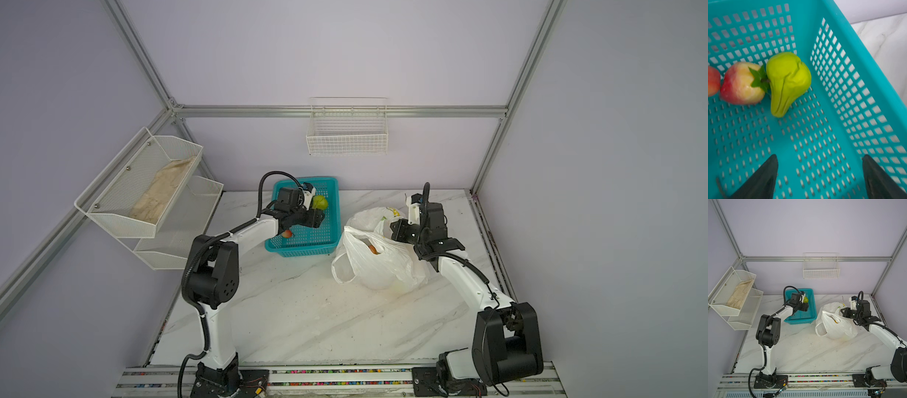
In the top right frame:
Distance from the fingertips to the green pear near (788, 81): 4.2 inches.
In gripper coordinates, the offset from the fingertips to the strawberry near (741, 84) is 4.1 inches left, 1.4 inches up and 3.1 inches forward.
